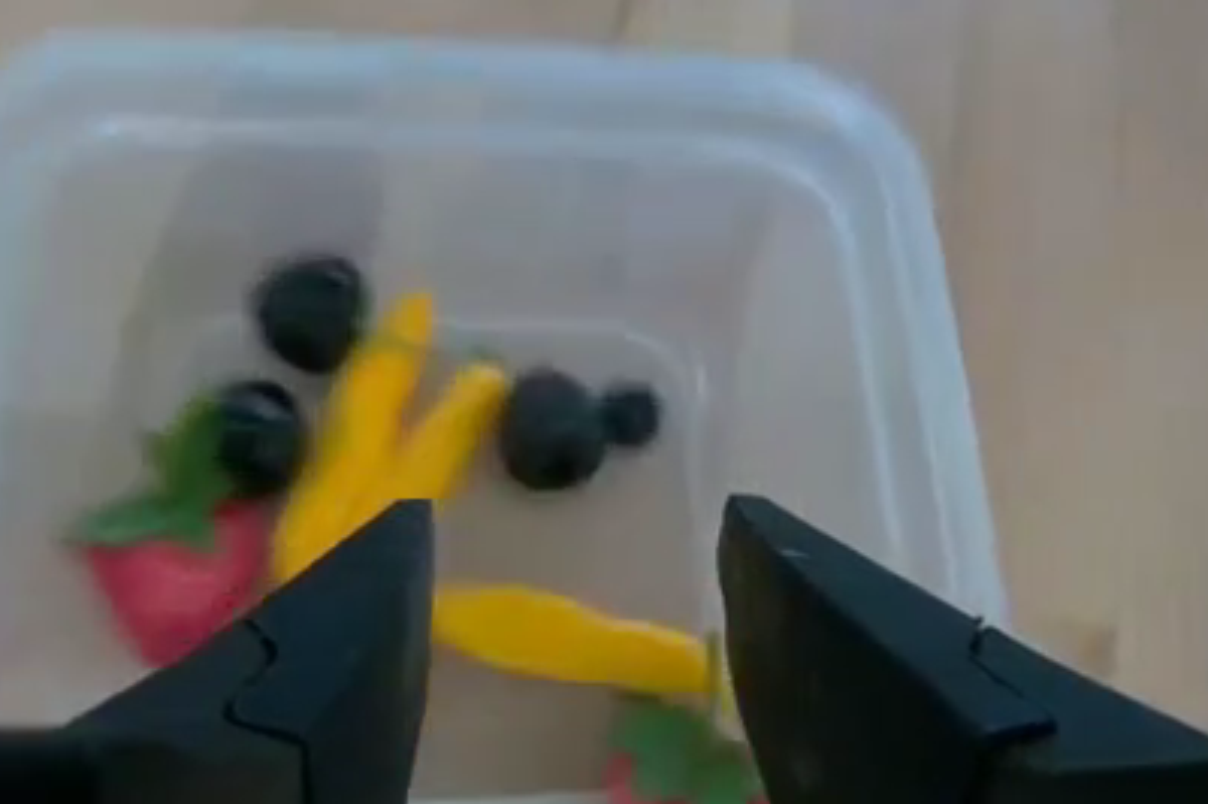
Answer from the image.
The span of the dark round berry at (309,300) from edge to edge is 2.1 centimetres.
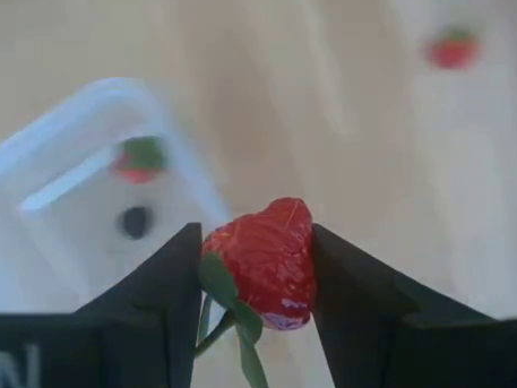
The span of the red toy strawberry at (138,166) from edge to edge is 3.7 centimetres.
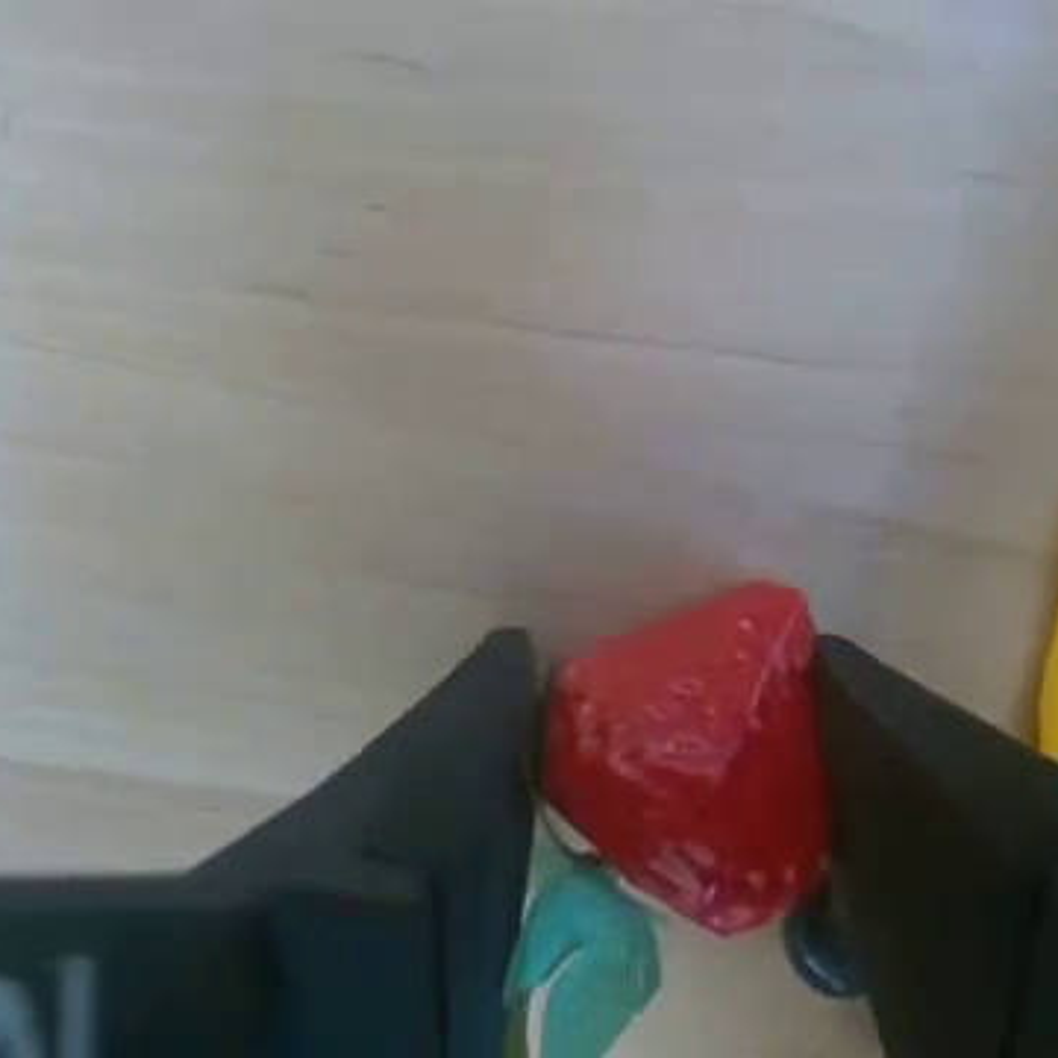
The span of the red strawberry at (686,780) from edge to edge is 2.7 centimetres.
